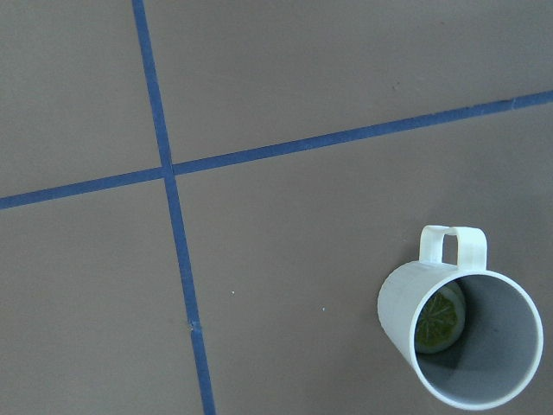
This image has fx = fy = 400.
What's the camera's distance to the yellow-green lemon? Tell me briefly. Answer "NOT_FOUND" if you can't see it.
Roughly 32.4cm.
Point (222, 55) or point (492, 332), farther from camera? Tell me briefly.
Point (222, 55) sits farther back.
